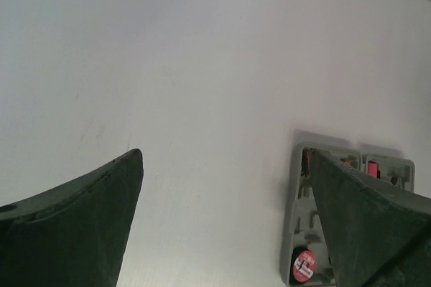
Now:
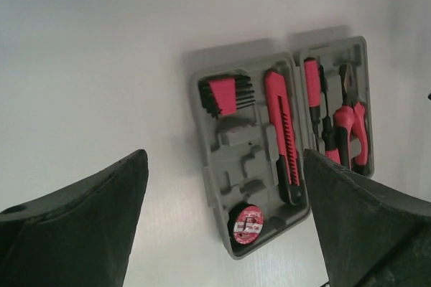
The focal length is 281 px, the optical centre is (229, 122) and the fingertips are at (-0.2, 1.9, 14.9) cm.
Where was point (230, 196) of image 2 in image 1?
[297, 237]
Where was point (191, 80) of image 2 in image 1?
[297, 147]
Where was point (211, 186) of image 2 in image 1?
[289, 223]
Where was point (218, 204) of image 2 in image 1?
[290, 238]
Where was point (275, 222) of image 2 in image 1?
[321, 277]
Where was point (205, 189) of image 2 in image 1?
[284, 223]
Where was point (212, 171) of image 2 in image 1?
[293, 213]
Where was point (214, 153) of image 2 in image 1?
[296, 200]
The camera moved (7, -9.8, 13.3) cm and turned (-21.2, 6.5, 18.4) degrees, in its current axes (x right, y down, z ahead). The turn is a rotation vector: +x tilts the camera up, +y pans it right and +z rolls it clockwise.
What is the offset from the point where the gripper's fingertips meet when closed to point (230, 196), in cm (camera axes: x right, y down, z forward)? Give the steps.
Match in image 1: (297, 237)
Lens distortion: small
Without the rotation = (297, 237) rotated by (21.2, -6.5, -18.4) degrees = (275, 108)
Parallax in y = 108 − 196 = -88 px
Pixels from centre = 108 − 122 = -14 px
Depth = (focal length × move down − pixels from centre × move ahead) ÷ parallax = (281 × (-9.8) − (-14) × 13.3) ÷ (-88) = (-2753.8 − (-186.2)) ÷ (-88) = -2567.6 ÷ (-88) = 29.2 cm
Right of the camera = (x − centre x) × depth ÷ focal length = (230 − 229) × 29.2 ÷ 281 = 0.1 cm
Down from the camera = (y − centre y) × depth ÷ focal length = (196 − 122) × 29.2 ÷ 281 = 7.7 cm
Offset = (right, down, depth) − fingertips = (0.1, 7.7, 29.2) − (-0.2, 1.9, 14.9) = (0.3, 5.8, 14.3) cm
Is that point where the fingertips would close? no
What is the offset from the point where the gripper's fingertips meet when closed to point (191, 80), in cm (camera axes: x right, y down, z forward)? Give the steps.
Match in image 1: (297, 147)
Lens distortion: small
Without the rotation = (297, 147) rotated by (21.2, -6.5, -18.4) degrees = (254, 24)
Parallax in x = 254 − 191 = 63 px
Pixels from centre = 254 − 229 = 25 px
Depth = (focal length × move right − pixels from centre × move ahead) ÷ parallax = (281 × 7 − 25 × 13.3) ÷ 63 = (1967 − 332.5) ÷ 63 = 1634.5 ÷ 63 = 25.9 cm
Right of the camera = (x − centre x) × depth ÷ focal length = (191 − 229) × 25.9 ÷ 281 = -3.5 cm
Down from the camera = (y − centre y) × depth ÷ focal length = (80 − 122) × 25.9 ÷ 281 = -3.9 cm
Offset = (right, down, depth) − fingertips = (-3.5, -3.9, 25.9) − (-0.2, 1.9, 14.9) = (-3.3, -5.8, 11.0) cm
Is that point where the fingertips would close? no
